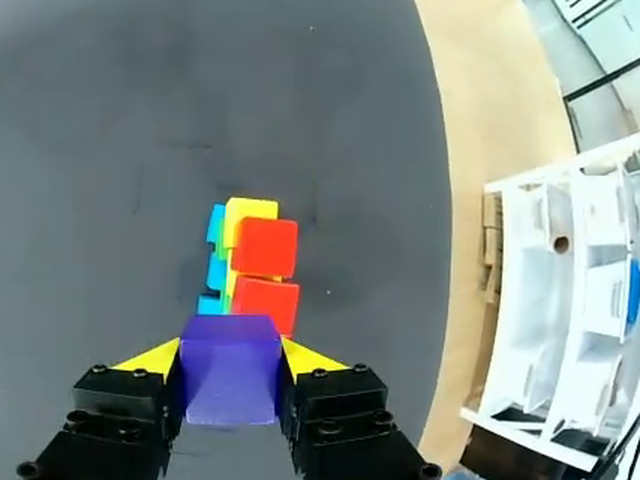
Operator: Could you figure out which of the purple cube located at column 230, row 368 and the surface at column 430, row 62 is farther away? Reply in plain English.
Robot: Between the surface at column 430, row 62 and the purple cube located at column 230, row 368, the one that lies farther from the camera is the surface at column 430, row 62.
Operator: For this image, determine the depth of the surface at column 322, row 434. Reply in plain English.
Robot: From where the picture was taken, the surface at column 322, row 434 is about 6.6 cm away.
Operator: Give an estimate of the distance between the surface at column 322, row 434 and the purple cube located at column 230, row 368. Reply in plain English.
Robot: The estimated distance from the purple cube located at column 230, row 368 to the surface at column 322, row 434 is 3.2 cm.
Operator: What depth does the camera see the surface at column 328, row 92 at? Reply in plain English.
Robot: The surface at column 328, row 92 has a depth from the camera of 31.9 cm.
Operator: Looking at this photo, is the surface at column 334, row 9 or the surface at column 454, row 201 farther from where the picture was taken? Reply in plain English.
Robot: Comparing how far the surface at column 334, row 9 and the surface at column 454, row 201 are from the camera, the farther is the surface at column 454, row 201.
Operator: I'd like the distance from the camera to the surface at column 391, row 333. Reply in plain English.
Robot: By my estimate, the surface at column 391, row 333 is 32.6 cm from the camera.
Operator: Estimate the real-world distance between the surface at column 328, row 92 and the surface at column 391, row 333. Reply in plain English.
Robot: The distance of the surface at column 328, row 92 from the surface at column 391, row 333 is about 26.6 cm.
